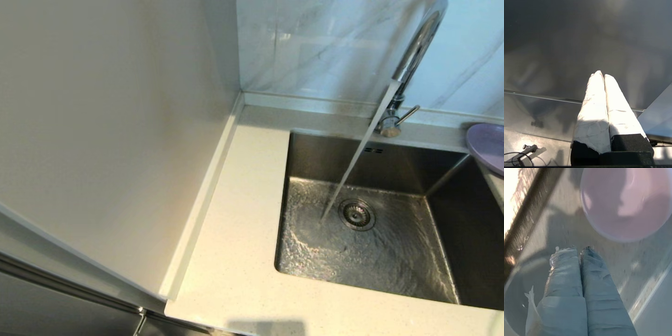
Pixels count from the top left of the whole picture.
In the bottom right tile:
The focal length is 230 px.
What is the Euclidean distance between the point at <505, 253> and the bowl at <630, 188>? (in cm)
approx. 29 cm
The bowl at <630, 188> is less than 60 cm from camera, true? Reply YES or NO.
YES
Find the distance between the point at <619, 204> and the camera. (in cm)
approx. 30 cm
